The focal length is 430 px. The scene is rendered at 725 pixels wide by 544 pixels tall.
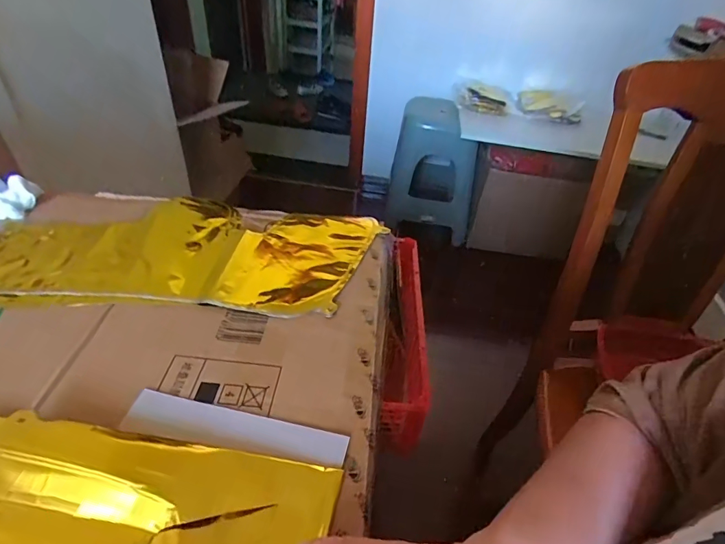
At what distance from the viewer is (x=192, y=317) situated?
1.337 feet

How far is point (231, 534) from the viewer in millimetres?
265

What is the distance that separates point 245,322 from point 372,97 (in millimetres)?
1991

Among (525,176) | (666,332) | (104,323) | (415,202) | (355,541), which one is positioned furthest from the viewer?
(415,202)

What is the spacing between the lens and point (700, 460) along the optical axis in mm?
246

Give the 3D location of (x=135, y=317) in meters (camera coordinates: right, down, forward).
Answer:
(-0.204, 0.042, 0.400)

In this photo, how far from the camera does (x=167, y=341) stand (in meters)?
0.383

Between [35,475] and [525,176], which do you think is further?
[525,176]

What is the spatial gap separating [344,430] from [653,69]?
2.334 feet

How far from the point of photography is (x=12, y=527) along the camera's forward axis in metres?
0.258

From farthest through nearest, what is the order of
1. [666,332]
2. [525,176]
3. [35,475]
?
[525,176] → [666,332] → [35,475]

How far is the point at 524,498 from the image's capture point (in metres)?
0.283

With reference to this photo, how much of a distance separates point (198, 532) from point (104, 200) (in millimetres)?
448

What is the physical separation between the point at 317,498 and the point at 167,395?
0.475 feet

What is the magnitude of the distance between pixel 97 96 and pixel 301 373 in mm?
729

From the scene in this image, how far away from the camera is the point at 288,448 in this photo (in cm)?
31.1

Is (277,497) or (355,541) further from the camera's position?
(277,497)

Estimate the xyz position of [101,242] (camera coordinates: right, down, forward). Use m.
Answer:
(-0.279, -0.031, 0.481)

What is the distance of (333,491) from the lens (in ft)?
0.949

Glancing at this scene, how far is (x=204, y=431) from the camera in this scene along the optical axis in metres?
0.315

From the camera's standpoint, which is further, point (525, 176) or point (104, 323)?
point (525, 176)

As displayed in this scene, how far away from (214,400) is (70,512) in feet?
0.353

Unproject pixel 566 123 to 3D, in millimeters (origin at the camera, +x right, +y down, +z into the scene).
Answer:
(961, -692, 1970)
